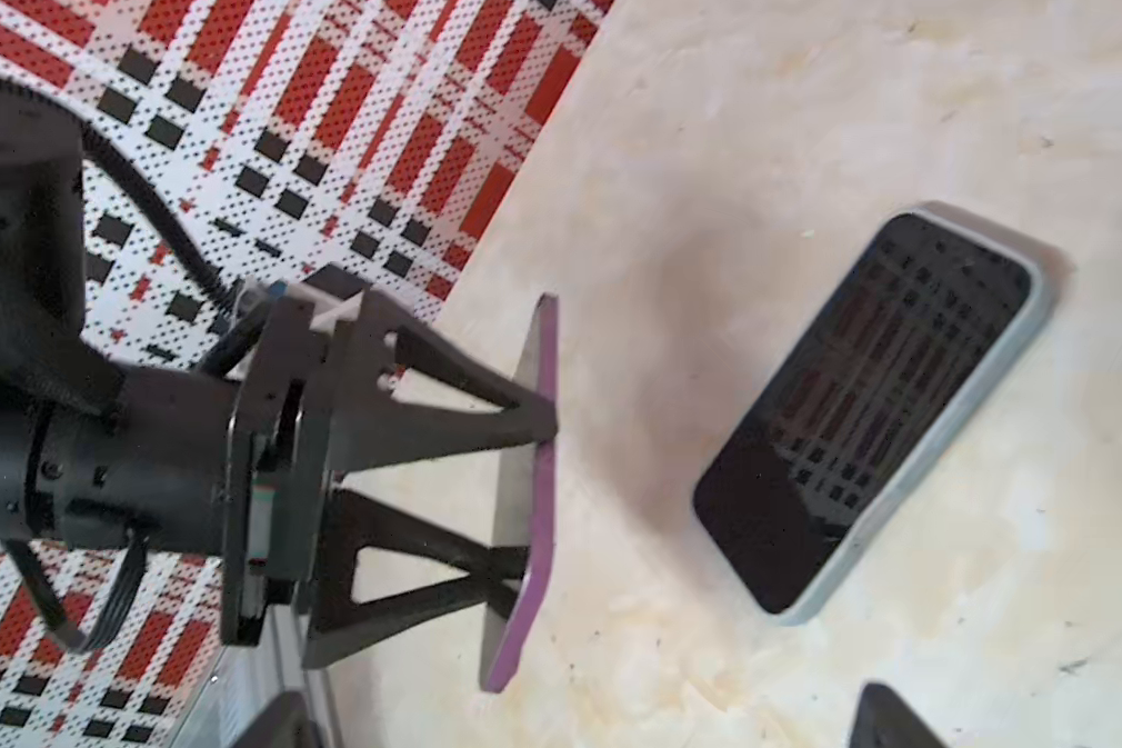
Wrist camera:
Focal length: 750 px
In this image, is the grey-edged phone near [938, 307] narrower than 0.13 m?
yes
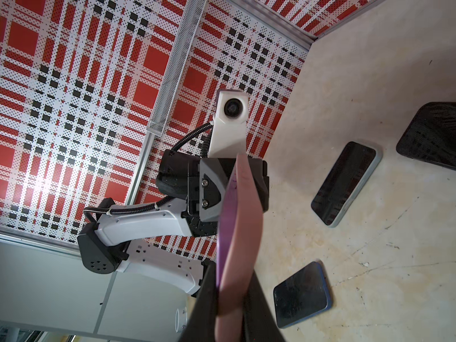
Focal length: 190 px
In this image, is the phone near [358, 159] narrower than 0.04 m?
no
